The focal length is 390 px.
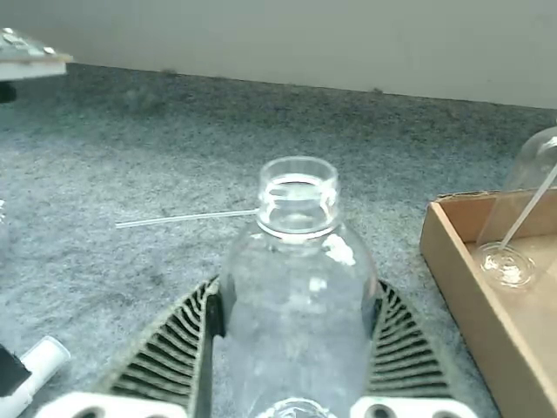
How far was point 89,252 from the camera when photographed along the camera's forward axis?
0.867ft

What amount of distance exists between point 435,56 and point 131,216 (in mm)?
326

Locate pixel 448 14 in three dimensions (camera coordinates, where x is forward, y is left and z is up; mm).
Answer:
(368, -150, 183)

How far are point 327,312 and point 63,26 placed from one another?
52.2cm

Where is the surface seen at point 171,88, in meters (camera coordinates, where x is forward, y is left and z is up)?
(0.446, 0.132, 0.137)

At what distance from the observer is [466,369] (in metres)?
0.204

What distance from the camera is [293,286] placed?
0.102 metres

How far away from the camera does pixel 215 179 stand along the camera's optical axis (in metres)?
0.322

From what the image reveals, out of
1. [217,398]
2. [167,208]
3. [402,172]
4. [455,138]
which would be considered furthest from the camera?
[455,138]

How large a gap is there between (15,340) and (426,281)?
240mm

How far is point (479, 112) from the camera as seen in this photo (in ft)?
1.293

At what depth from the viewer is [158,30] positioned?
17.57 inches

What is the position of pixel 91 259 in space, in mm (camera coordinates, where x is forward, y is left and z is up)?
(260, 130, -33)

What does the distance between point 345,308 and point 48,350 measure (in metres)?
0.169

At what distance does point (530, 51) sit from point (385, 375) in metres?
0.401

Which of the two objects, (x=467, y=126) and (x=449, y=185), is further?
(x=467, y=126)

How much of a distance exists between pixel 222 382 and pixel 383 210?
0.166m

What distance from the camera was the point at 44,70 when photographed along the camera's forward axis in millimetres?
128

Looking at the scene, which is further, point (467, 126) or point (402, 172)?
point (467, 126)

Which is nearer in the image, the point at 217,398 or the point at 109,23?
the point at 217,398

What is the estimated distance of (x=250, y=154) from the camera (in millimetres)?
348

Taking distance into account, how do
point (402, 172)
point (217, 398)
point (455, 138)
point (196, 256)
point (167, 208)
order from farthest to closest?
1. point (455, 138)
2. point (402, 172)
3. point (167, 208)
4. point (196, 256)
5. point (217, 398)

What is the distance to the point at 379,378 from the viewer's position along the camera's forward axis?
0.283 feet
